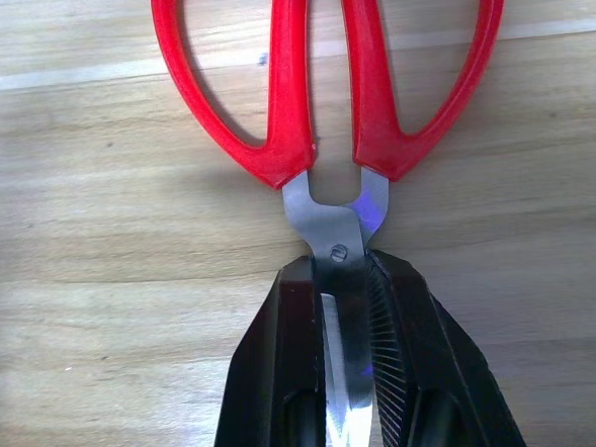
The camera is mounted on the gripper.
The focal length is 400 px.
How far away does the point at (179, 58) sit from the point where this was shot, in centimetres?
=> 10.7 cm.
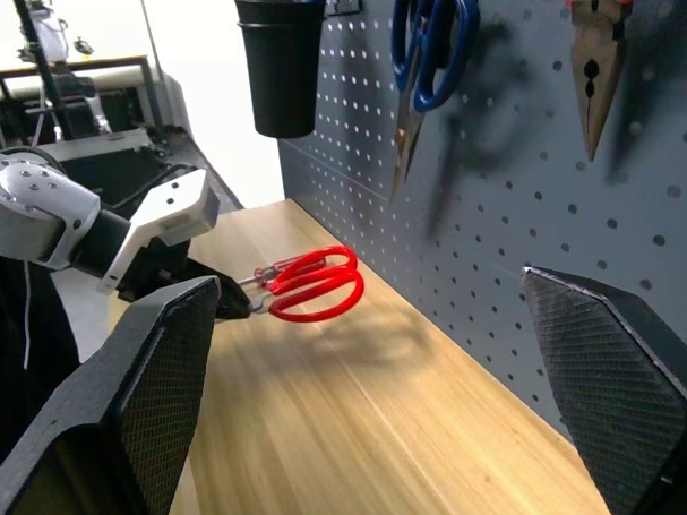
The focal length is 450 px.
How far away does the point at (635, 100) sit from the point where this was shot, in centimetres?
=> 20.2 cm.
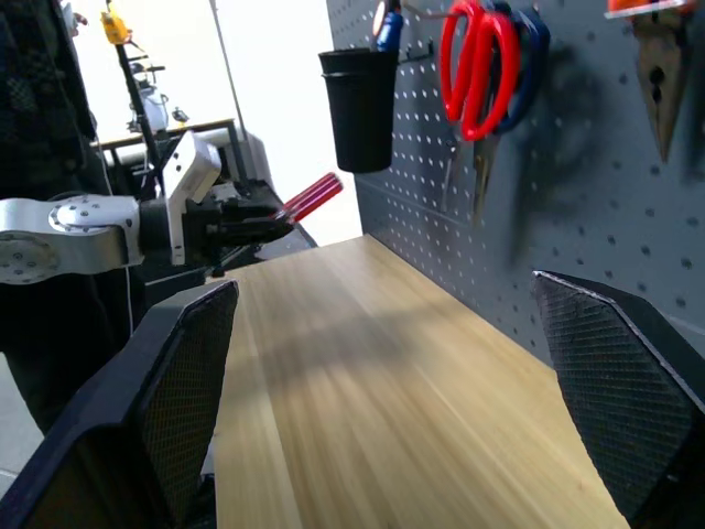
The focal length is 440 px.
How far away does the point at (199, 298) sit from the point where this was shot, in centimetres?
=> 8.5 cm.
